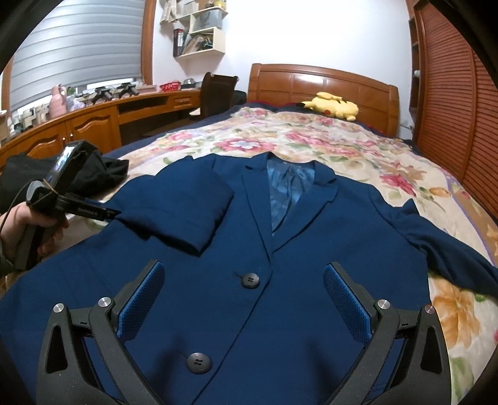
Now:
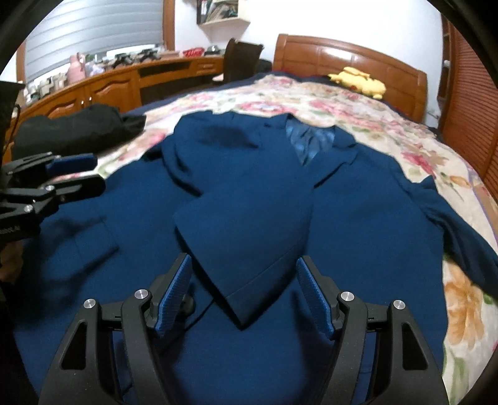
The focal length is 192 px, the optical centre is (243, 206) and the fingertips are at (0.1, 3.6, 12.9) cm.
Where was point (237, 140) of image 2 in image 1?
[220, 187]
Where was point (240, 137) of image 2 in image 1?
[223, 184]
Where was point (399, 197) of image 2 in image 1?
[381, 228]
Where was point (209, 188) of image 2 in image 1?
[194, 240]
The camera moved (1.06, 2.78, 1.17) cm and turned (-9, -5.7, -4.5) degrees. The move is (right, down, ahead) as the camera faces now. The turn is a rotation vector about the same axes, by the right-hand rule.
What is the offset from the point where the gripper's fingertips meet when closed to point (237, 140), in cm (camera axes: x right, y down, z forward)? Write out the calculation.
Match in image 1: (220, 187)
Lens distortion: too large to triangulate
Depth by eye ≈ 28.5 cm
Right of the camera ≈ -1.0 cm
Down from the camera ≈ -10.3 cm
Offset = (right, down, depth) - fingertips = (-1.0, -10.3, 28.5) - (0.1, 3.6, 12.9) = (-1.1, -13.9, 15.6) cm
Between the fingers? no
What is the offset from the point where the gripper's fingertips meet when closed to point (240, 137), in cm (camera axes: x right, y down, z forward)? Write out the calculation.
Match in image 1: (223, 184)
Lens distortion: too large to triangulate
Depth by eye ≈ 29.2 cm
Right of the camera ≈ -0.6 cm
Down from the camera ≈ -11.0 cm
Offset = (right, down, depth) - fingertips = (-0.6, -11.0, 29.2) - (0.1, 3.6, 12.9) = (-0.7, -14.6, 16.3) cm
Between the fingers? no
